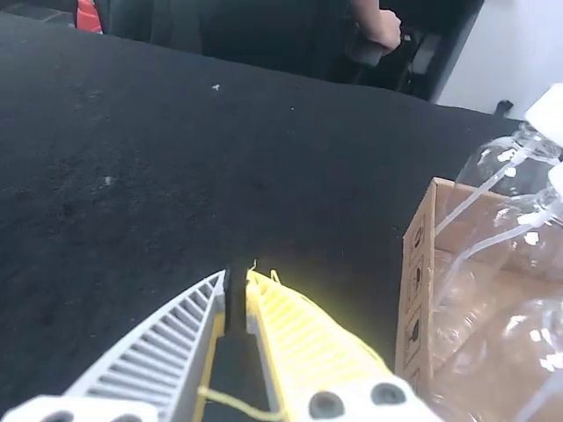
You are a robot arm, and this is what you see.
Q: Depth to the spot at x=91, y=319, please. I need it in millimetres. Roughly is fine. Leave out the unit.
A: 208
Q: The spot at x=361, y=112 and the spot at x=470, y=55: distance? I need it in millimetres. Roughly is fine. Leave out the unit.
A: 1531
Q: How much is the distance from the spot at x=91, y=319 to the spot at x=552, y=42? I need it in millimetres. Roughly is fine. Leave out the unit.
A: 1776
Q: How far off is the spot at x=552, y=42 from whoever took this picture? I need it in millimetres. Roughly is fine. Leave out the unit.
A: 1435
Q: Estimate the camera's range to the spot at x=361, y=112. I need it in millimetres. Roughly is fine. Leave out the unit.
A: 374
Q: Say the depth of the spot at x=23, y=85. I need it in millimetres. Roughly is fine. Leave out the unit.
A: 335
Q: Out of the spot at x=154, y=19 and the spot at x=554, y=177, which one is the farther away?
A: spot at x=154, y=19
